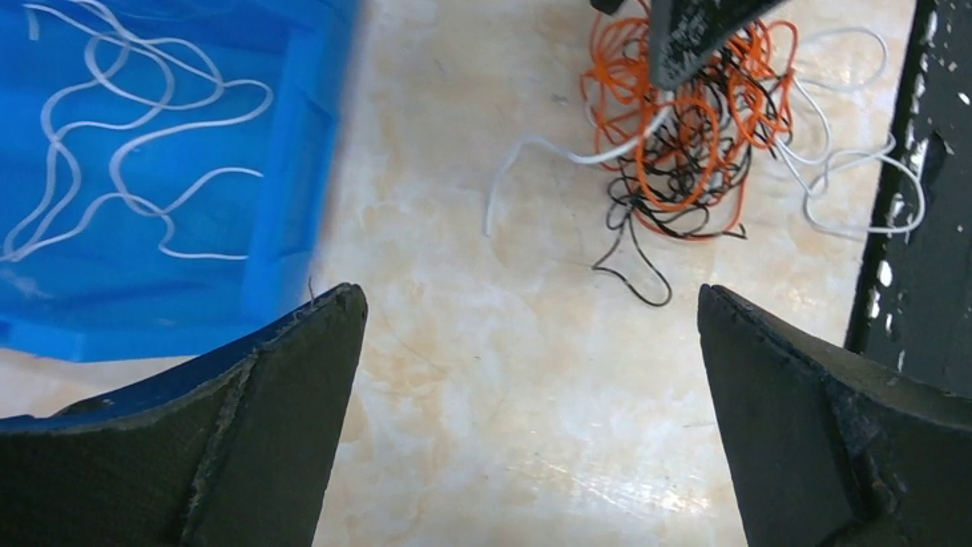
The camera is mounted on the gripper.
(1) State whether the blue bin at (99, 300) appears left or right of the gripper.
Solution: I'm going with left.
